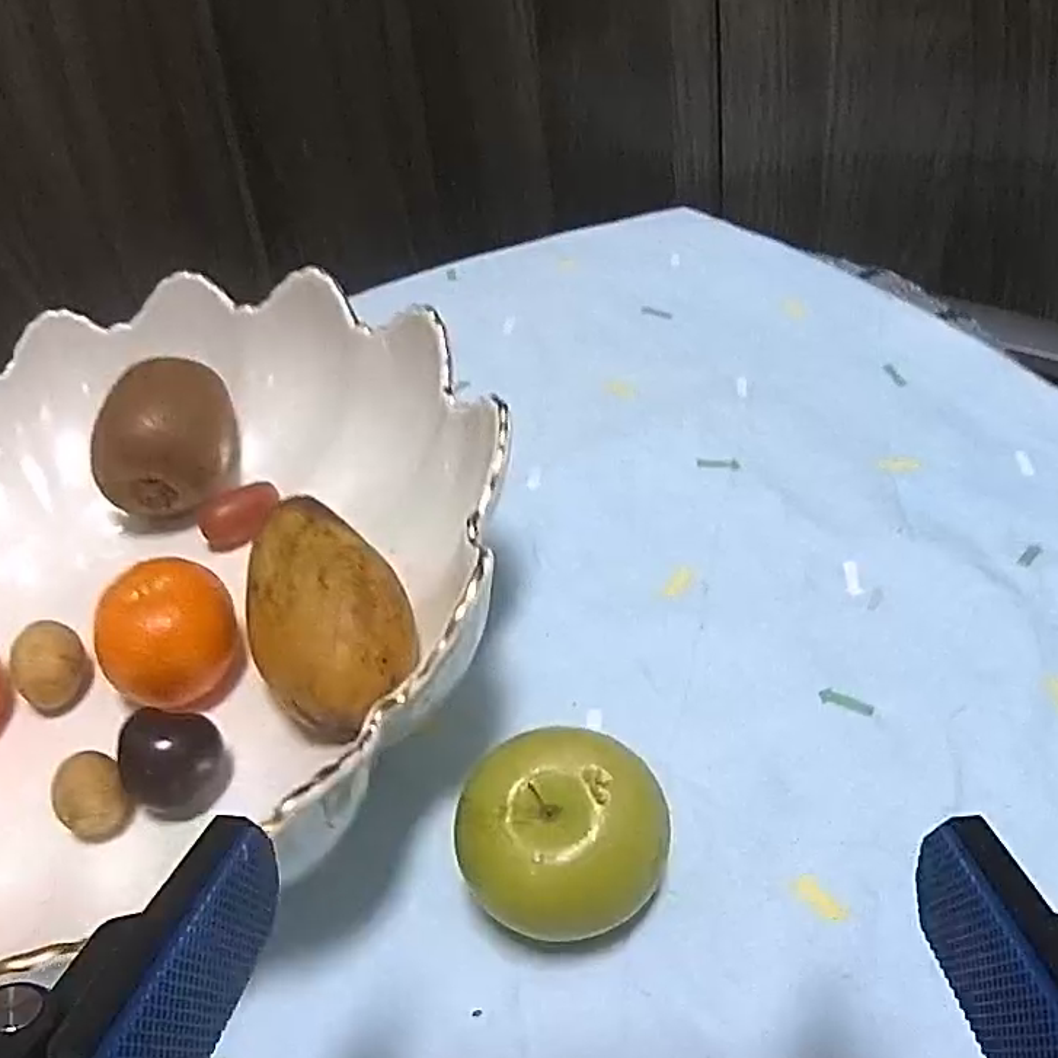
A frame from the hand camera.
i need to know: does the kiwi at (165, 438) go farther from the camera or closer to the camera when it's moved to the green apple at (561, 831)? closer
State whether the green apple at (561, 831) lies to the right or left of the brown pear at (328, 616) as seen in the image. right
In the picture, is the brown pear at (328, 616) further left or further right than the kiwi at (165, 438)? right
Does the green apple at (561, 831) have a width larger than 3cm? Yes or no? yes
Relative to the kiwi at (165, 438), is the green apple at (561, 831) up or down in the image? down
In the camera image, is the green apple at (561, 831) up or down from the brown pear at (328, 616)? down
